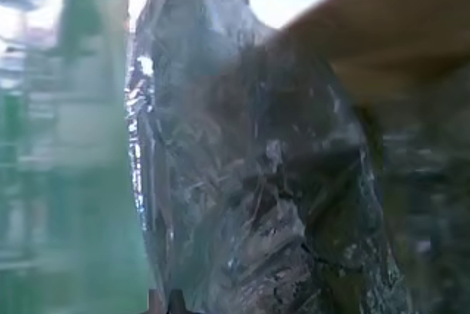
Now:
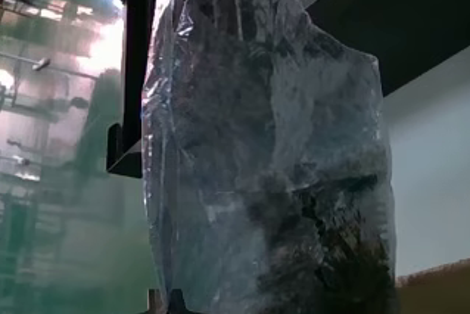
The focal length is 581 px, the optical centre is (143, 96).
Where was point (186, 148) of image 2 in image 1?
moved
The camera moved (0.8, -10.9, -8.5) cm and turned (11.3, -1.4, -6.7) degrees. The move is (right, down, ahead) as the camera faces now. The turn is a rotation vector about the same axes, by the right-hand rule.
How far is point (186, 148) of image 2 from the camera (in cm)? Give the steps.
Same point in image 1: it moved, so can't triangulate
Estimated depth ~ 17.3 cm
